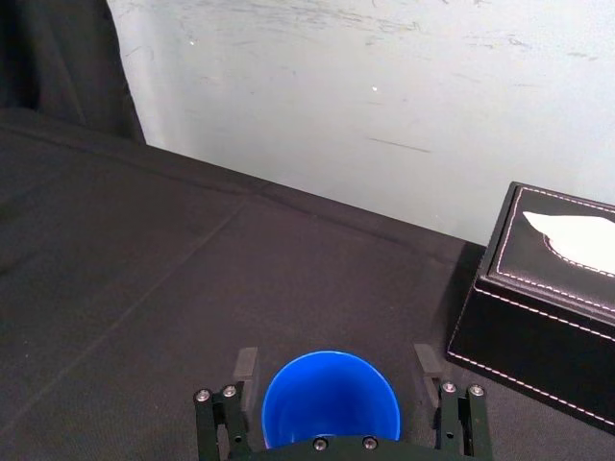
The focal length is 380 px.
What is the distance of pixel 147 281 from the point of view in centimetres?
36.4

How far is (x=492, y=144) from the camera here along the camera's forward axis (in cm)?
58.0

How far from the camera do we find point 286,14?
2.048 ft

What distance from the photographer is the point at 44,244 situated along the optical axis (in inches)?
16.05

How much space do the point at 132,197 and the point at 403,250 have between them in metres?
0.337

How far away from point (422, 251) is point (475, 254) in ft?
0.176

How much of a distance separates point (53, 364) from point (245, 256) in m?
0.183

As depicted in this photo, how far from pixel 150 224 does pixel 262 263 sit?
151 millimetres

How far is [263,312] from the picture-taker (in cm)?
33.4

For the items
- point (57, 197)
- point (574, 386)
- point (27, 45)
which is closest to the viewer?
point (574, 386)

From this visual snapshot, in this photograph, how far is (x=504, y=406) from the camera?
10.48 inches

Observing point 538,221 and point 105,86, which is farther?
point 105,86

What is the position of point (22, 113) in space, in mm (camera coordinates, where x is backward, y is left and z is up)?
(-677, 521, 222)

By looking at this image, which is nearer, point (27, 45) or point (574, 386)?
point (574, 386)

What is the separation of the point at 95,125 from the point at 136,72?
0.652 feet

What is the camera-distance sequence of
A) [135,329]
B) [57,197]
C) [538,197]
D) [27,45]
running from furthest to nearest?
[27,45], [57,197], [135,329], [538,197]

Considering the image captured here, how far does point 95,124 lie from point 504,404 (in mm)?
850

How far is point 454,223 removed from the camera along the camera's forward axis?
0.696 meters

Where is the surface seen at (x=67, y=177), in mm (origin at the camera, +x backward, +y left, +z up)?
(-513, 333, 81)

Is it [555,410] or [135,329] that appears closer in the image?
[555,410]

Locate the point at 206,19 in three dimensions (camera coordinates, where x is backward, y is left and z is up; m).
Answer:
(-0.709, 0.199, 0.411)

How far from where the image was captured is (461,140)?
60.0 cm

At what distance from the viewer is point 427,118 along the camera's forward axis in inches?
23.93
